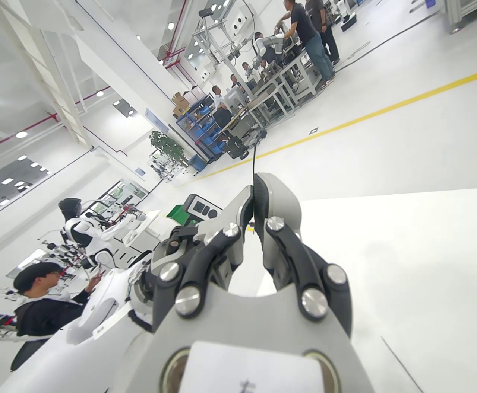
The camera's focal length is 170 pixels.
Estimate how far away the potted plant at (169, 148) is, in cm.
495.3
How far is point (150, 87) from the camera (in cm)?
445.7
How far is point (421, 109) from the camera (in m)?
1.428
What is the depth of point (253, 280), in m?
1.297
